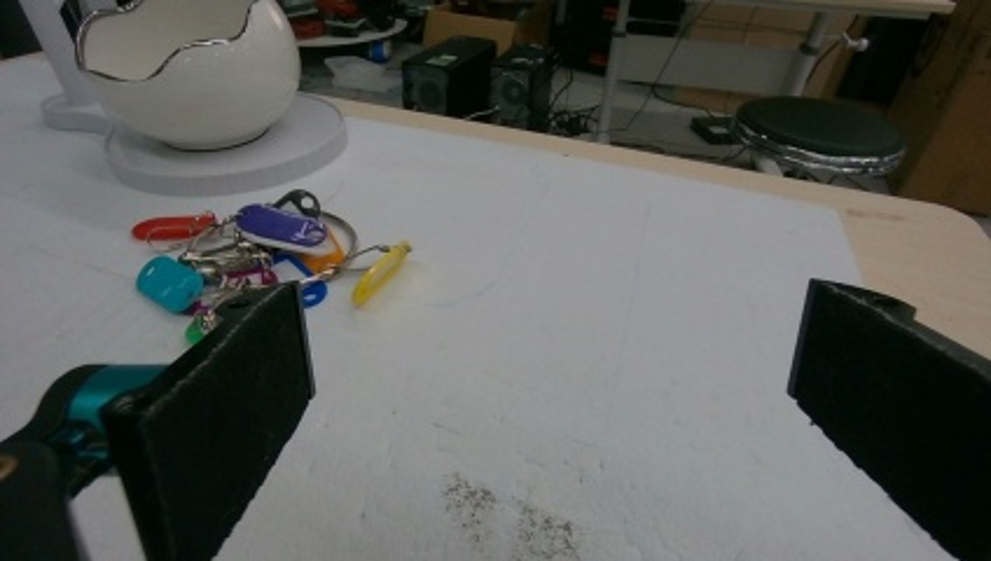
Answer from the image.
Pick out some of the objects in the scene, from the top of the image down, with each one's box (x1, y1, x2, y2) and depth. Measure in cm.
white ceramic bowl: [77, 0, 299, 150]; 29.6 cm
cardboard box: [423, 0, 554, 54]; 240.7 cm
cardboard box: [888, 26, 991, 215]; 158.0 cm
black computer speaker: [402, 35, 496, 117]; 154.4 cm
black computer speaker: [488, 47, 552, 131]; 168.9 cm
white round stand: [105, 94, 346, 196]; 38.5 cm
black round stool: [732, 96, 905, 175]; 98.5 cm
keychain bunch: [133, 189, 411, 344]; 25.9 cm

